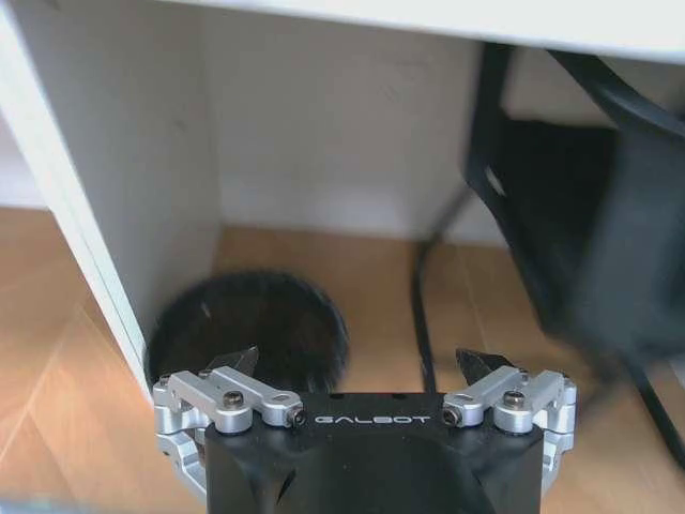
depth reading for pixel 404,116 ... 83 cm
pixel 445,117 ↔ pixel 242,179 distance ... 45 cm
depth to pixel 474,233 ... 105 cm
